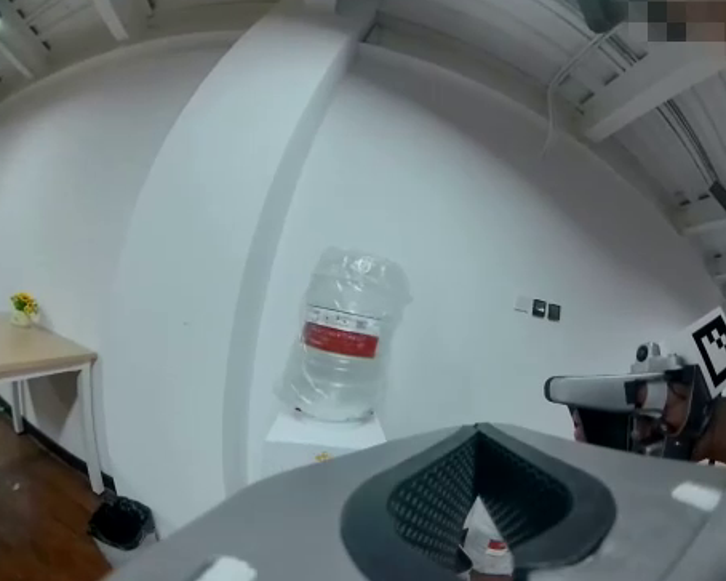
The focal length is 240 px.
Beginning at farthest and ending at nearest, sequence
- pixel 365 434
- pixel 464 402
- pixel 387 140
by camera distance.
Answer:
pixel 387 140
pixel 464 402
pixel 365 434

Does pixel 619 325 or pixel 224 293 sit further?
pixel 619 325

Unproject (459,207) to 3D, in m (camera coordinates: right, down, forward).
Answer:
(0.459, -0.417, 1.085)

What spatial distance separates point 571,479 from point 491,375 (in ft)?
3.848

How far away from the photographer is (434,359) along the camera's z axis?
3.281 ft

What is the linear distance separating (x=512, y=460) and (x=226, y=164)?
3.345 ft

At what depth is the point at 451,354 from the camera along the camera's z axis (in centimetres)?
100.7

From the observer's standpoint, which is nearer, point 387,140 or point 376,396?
point 376,396

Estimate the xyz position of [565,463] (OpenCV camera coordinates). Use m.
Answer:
(0.058, 0.052, 0.045)

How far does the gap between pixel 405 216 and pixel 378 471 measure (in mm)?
1088

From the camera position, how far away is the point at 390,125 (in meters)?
1.111

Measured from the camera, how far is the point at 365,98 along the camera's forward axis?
1.121 metres

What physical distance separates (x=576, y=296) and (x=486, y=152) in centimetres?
100.6

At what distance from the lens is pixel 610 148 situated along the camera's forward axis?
112.9cm

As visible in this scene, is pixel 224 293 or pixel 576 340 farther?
pixel 576 340

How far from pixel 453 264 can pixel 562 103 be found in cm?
160.1

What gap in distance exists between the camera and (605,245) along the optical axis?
1131 mm

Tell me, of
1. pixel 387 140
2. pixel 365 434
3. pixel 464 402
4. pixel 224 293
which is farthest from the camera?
pixel 387 140

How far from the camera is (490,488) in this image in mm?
73

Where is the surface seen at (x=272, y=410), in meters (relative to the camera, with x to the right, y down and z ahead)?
(-0.388, 0.484, 0.929)

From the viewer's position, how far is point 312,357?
584mm

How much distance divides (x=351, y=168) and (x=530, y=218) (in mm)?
985

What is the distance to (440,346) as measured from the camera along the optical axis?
1009 millimetres
